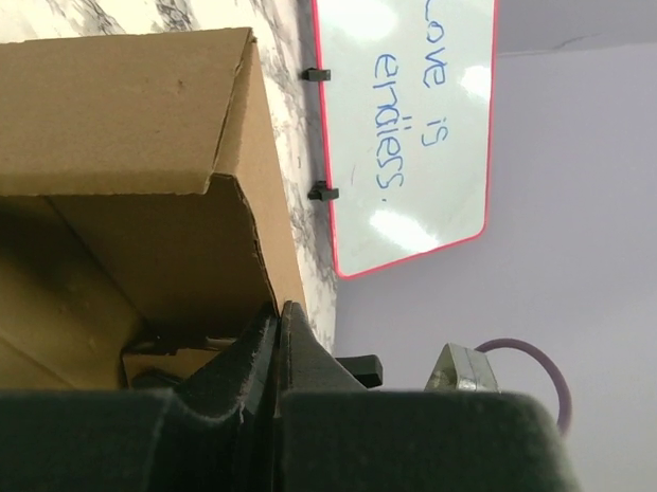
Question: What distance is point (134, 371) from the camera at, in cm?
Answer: roughly 21.4 cm

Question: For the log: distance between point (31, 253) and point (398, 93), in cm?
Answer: roughly 55.7 cm

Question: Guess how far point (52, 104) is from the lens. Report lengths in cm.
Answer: roughly 9.9 cm

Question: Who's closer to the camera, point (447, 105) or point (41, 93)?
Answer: point (41, 93)

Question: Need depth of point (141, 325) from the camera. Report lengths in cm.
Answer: roughly 22.0 cm

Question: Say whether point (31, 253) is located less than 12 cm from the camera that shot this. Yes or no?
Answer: no

